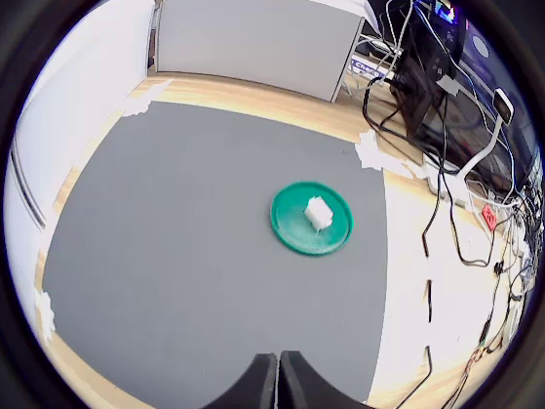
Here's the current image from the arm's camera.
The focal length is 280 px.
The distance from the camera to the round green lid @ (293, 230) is 27.1 centimeters.
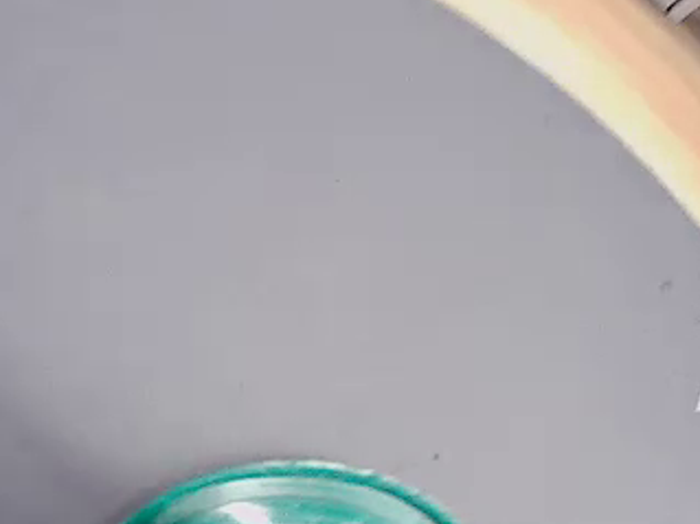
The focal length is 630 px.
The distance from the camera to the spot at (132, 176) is 11.1 centimeters.
